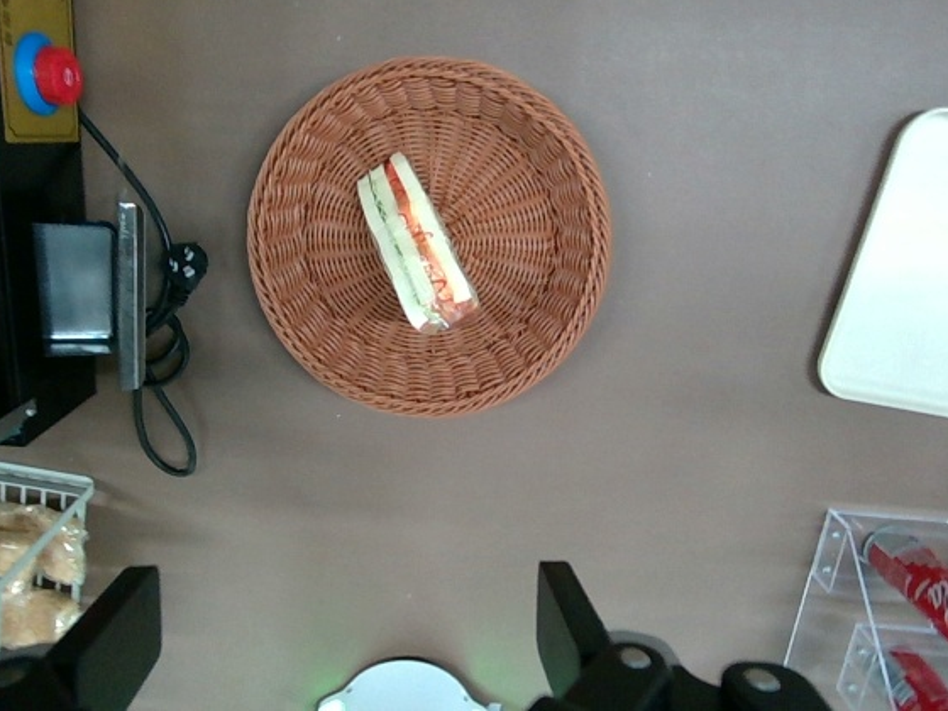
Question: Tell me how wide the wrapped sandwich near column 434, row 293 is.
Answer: ~2.1 inches.

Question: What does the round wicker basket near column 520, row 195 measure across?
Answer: ~11.5 inches.

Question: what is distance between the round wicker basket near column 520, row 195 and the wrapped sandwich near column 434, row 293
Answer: ~5.7 inches.

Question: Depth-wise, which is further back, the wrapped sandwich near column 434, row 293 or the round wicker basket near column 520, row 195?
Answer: The round wicker basket.

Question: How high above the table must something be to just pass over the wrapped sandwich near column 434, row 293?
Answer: ~5.1 inches.

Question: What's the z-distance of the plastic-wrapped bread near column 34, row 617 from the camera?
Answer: ~23.1 inches.

